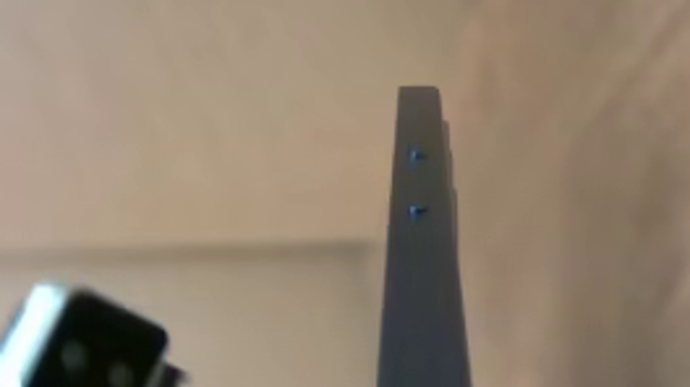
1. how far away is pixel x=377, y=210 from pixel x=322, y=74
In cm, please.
26.7 cm
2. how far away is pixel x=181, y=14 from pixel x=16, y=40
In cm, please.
11.7 cm
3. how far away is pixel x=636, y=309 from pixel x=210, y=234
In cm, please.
63.2 cm
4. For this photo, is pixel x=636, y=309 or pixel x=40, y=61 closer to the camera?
pixel x=636, y=309
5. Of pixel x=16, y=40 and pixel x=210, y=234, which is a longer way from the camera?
pixel x=210, y=234
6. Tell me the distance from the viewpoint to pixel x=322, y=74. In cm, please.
66.2 cm
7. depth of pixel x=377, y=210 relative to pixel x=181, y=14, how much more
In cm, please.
31.0 cm
